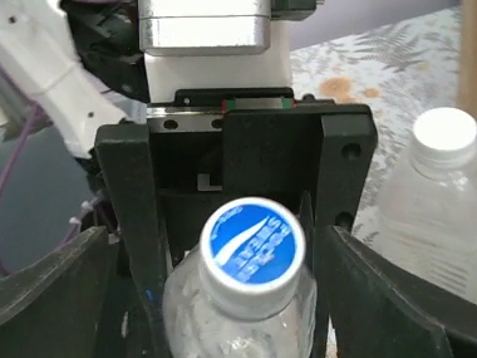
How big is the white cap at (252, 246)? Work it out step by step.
True span ≈ 3.7 cm
Edge pixels: (252, 197), (252, 319)
Apparent span = 319 - 197 = 122 px
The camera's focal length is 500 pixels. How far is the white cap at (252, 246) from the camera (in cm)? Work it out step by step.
Depth = focal length × true span / apparent span = 500 × 3.7 / 122 = 15.2 cm
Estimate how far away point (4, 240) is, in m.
0.719
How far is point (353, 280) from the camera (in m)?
0.115
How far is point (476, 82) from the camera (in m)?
0.536
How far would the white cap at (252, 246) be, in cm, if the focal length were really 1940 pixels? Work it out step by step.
Depth = focal length × true span / apparent span = 1940 × 3.7 / 122 = 58.8 cm
